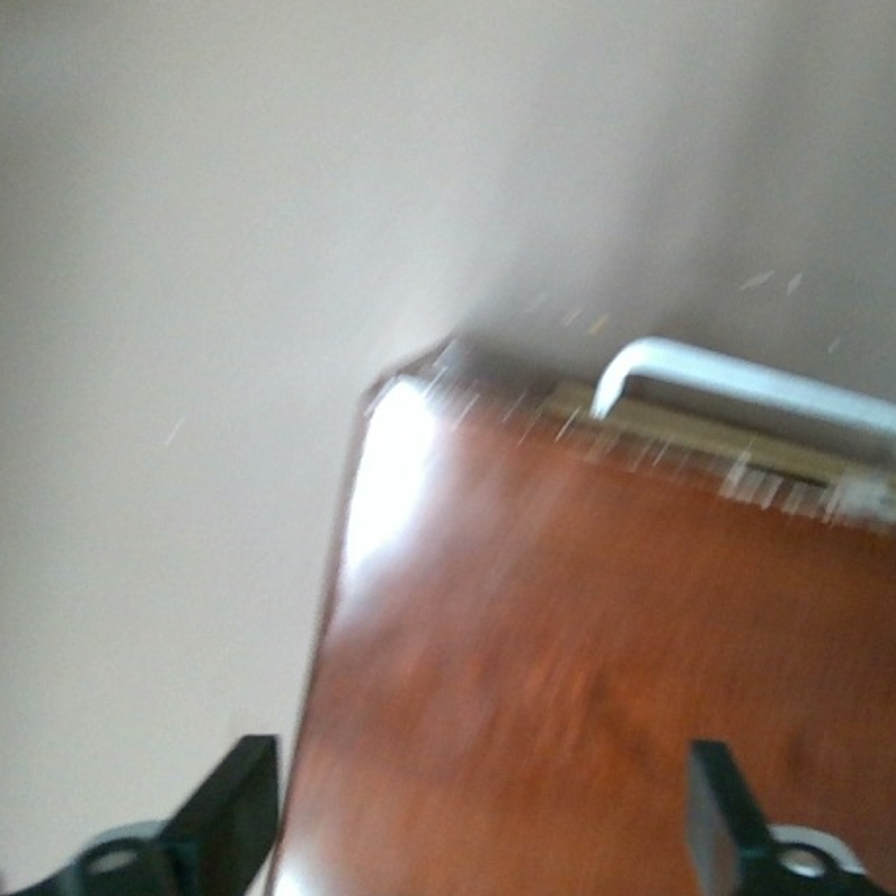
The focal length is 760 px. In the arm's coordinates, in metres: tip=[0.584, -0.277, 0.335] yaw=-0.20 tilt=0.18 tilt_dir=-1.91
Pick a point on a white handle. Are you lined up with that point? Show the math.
White handle: pixel (664, 360)
Spot straight below the gripper: (515, 544)
Offset right in the image ≈ 0.066 m
Offset up in the image ≈ 0.063 m
Image right, in the arm's axes = (cos(yaw), sin(yaw)) = (cos(-0.20), sin(-0.20)) = (0.980, -0.199)
Image up, in the arm's axes = (-sin(yaw), cos(yaw)) = (0.199, 0.980)
Move = offset right × image right + offset up × image up = 0.066 × (0.980, -0.199) + 0.063 × (0.199, 0.980) = (0.077, 0.049) m
Goal = tip + move = (0.584, -0.277) + (0.077, 0.049) = (0.661, -0.228) m
Length of the move = √(0.077² + 0.049²) = 0.091 m
Lined up (within 0.02 m)? 0.091 ≥ 0.02, so no
